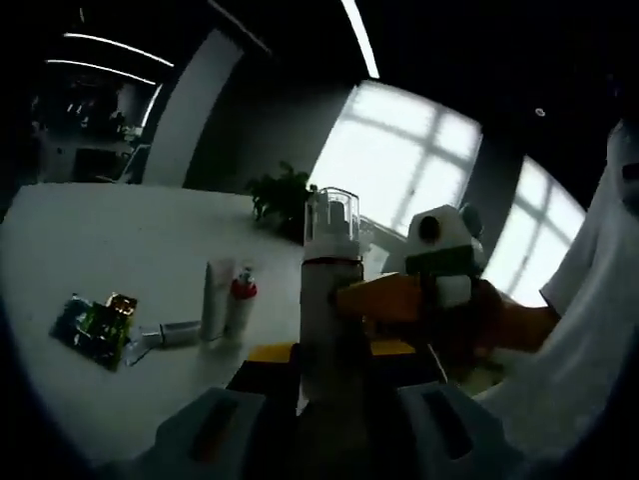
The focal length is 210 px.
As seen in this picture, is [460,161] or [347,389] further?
[460,161]

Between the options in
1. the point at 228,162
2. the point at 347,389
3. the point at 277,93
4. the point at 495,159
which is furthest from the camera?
the point at 228,162

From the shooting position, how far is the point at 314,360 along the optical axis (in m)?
0.094

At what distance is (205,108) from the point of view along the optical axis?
218.0 centimetres

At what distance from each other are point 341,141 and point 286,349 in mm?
2709

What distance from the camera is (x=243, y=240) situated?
31.68 inches

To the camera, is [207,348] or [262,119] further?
[262,119]

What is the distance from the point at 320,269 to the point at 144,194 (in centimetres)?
107.0

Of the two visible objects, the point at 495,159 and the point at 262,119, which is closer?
the point at 495,159

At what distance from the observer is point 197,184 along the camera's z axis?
301.6 cm

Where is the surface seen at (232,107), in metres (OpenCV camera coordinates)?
(-1.439, -2.071, 2.618)

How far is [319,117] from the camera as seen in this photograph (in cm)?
244.8

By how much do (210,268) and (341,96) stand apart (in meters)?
2.862

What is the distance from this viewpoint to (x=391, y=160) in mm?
2287

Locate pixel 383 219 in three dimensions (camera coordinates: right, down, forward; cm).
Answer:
(70.3, -23.8, 240.6)

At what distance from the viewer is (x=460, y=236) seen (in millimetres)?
163

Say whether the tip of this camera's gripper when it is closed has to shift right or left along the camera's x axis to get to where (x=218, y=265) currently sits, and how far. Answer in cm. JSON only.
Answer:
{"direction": "left", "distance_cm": 13.4}

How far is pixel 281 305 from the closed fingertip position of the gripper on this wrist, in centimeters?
43.3

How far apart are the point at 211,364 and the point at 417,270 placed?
339mm

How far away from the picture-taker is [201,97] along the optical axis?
2008 millimetres

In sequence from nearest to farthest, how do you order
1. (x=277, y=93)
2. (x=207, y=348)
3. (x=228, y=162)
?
(x=207, y=348), (x=277, y=93), (x=228, y=162)

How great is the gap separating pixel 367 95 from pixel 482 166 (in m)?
1.702

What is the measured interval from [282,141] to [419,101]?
75.51 inches

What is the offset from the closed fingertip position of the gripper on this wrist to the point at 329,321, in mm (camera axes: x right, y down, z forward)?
(6, -10, -25)

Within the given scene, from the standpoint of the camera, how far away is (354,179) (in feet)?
8.095

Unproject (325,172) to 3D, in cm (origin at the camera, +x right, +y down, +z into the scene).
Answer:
(2.6, -84.6, 257.4)

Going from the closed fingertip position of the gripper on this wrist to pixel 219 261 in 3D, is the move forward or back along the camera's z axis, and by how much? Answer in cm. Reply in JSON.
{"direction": "forward", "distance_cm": 12.4}
